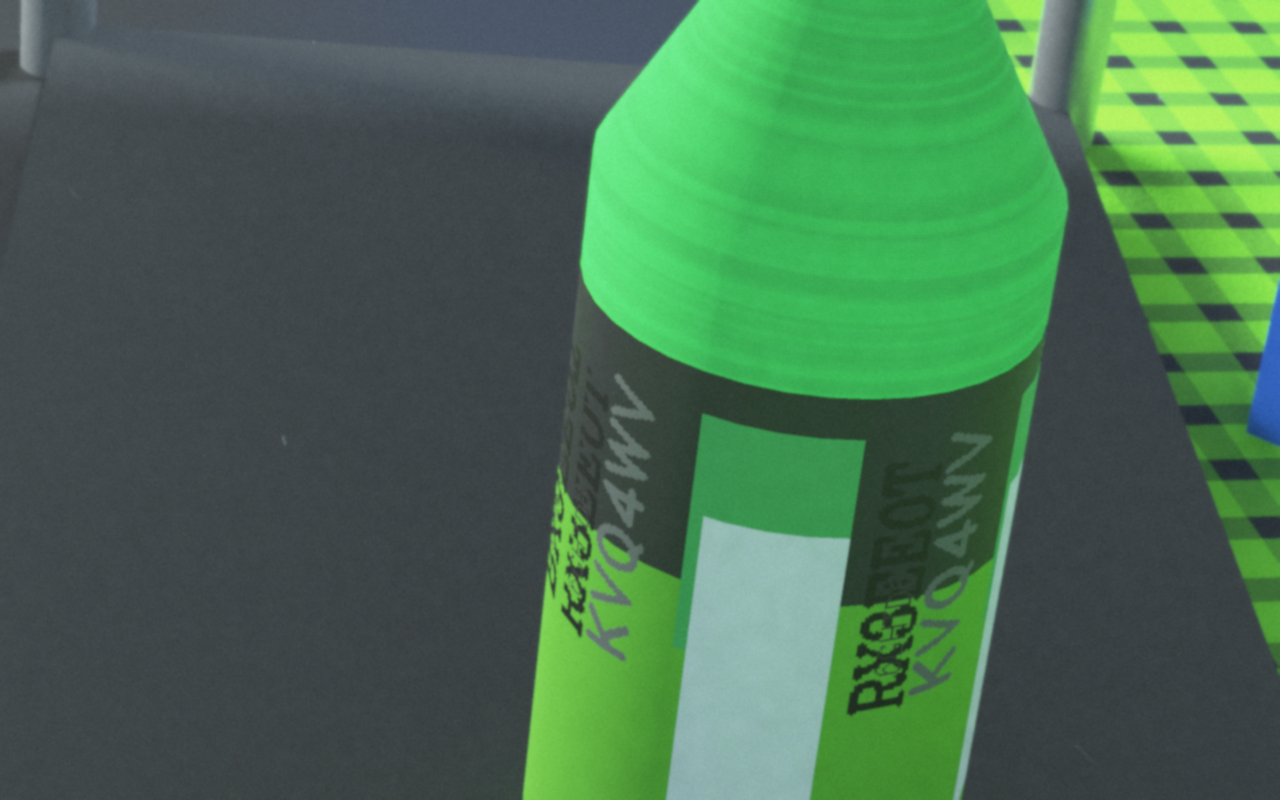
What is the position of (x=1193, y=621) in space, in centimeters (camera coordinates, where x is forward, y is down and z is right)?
(63.8, 4.0, 10.0)

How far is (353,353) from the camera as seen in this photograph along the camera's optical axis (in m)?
0.693

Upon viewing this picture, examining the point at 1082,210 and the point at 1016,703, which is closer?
the point at 1016,703

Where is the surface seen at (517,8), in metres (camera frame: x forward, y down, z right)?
(0.878, -0.097, -0.031)

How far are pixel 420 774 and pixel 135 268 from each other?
0.589 ft

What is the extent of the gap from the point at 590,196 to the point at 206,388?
0.200 m

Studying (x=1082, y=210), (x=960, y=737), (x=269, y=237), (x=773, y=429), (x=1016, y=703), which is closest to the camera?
(x=773, y=429)

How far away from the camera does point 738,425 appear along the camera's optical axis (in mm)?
476

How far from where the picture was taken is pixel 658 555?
0.492 metres

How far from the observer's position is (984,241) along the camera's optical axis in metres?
0.470

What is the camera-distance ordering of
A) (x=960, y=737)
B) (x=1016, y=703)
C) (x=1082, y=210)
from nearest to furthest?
(x=960, y=737) < (x=1016, y=703) < (x=1082, y=210)

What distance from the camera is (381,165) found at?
768mm

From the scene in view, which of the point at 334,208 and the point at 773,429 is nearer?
the point at 773,429

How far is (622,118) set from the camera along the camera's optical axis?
486 mm

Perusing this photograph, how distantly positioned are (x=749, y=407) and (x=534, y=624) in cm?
14.8

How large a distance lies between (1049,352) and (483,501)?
0.454 feet

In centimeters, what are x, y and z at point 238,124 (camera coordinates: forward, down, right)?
(77.8, -6.1, -8.9)

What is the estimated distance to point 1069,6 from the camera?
81.9 cm

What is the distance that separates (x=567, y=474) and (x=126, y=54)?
1.076 feet

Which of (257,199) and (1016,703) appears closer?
(1016,703)

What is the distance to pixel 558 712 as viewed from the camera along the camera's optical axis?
1.706ft

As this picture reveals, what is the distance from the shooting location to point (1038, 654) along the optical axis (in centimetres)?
62.3

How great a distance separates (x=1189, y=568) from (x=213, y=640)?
0.600 feet
